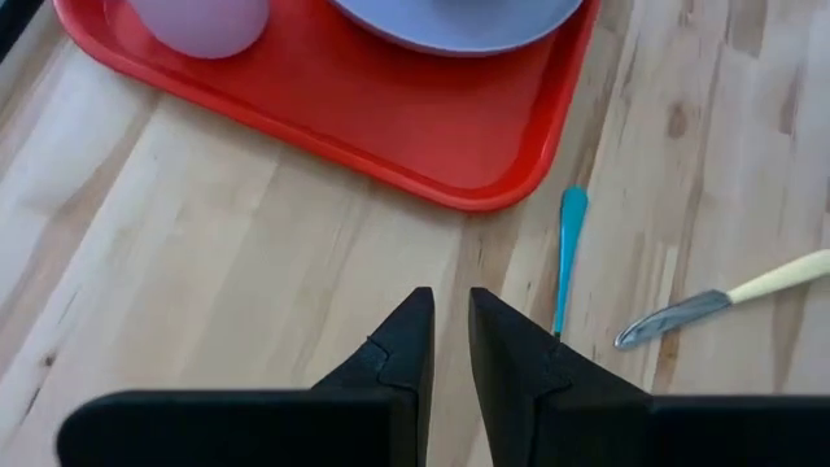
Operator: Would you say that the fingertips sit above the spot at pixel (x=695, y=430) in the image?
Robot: yes
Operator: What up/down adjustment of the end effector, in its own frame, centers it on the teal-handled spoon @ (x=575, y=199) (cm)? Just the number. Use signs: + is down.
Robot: 2.7
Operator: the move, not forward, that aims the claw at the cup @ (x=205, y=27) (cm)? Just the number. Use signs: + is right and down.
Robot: -13.8, -8.8
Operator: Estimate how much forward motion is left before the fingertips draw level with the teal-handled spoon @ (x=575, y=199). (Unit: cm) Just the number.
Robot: 21.7
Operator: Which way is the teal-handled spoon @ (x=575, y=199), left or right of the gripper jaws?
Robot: right
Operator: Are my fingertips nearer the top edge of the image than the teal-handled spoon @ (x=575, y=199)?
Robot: no
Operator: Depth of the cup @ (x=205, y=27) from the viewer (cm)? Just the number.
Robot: 25.1
